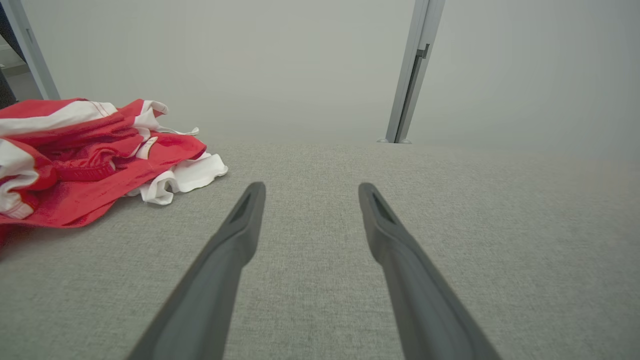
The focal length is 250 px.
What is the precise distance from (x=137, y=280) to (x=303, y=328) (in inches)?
5.37

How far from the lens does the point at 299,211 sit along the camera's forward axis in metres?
0.256

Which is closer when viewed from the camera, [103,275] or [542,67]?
[103,275]

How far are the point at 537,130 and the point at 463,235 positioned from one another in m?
0.717

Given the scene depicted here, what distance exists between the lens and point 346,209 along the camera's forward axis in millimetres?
261

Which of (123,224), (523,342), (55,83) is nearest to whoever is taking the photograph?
(523,342)

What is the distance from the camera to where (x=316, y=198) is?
274 millimetres

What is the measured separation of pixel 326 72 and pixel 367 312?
586 mm

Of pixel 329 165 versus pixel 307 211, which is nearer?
pixel 307 211

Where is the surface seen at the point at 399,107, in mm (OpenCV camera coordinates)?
(229, -183, 682)

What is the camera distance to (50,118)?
9.49 inches

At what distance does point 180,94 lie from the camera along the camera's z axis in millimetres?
677

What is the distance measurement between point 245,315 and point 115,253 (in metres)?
0.135

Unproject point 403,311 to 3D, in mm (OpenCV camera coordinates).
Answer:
(22, 36, 62)

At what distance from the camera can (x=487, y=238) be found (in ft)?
0.772

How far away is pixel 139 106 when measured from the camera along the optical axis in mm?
331

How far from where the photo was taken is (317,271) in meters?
0.199

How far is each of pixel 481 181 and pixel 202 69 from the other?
68.0 centimetres

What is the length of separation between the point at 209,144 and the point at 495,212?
0.409 meters

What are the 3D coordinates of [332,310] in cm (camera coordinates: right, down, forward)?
(1.0, 10.0, 17.5)

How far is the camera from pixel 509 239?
236mm

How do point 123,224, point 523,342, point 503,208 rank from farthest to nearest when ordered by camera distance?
point 503,208
point 123,224
point 523,342

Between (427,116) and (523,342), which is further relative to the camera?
(427,116)
